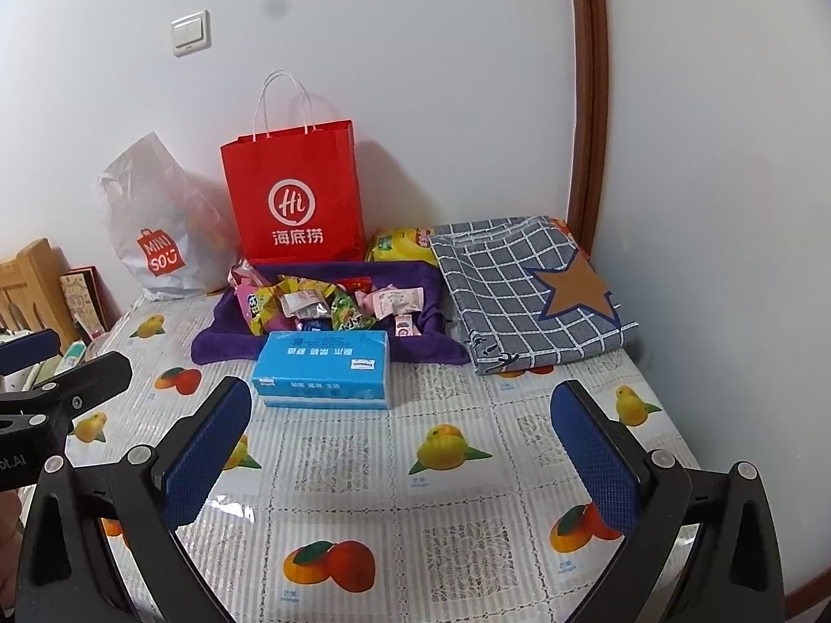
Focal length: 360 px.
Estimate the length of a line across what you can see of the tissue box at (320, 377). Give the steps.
Actual span: about 9.3 cm
Edge pixels: (320, 331), (320, 408)
Span in the image = 408 - 331 = 77 px
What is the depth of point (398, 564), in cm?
23.6
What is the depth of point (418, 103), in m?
0.613
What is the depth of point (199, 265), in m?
0.580
